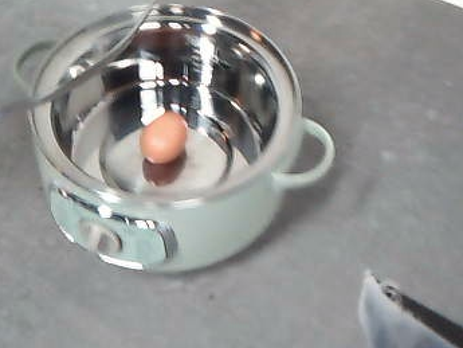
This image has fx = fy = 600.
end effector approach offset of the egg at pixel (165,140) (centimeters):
43.3
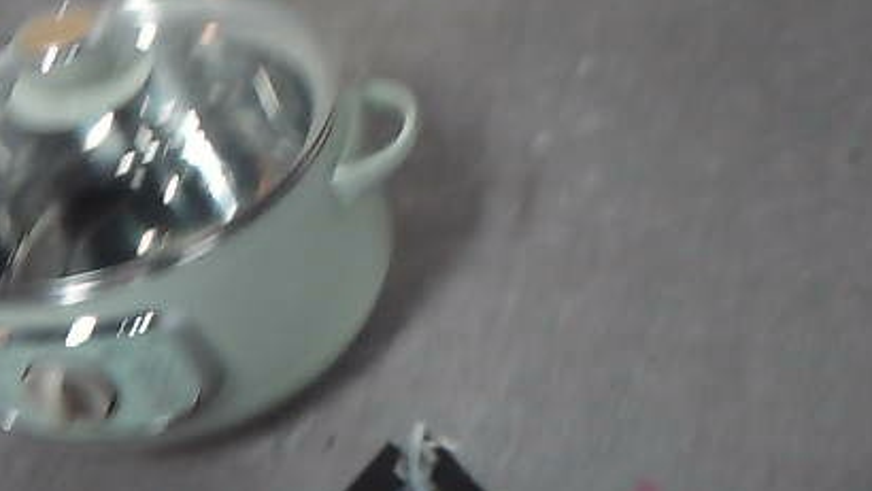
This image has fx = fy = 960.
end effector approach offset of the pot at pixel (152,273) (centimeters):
26.3
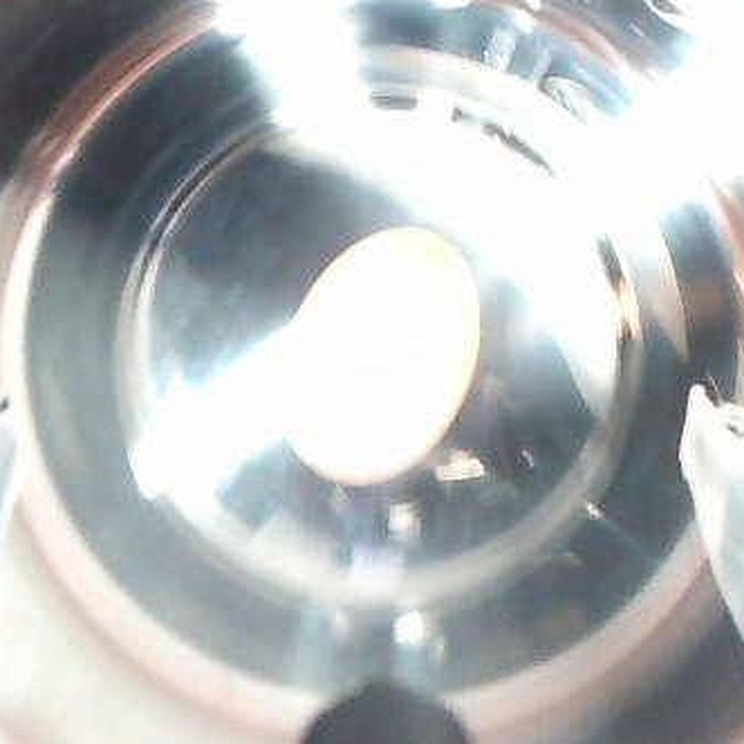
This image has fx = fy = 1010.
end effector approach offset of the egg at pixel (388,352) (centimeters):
13.3
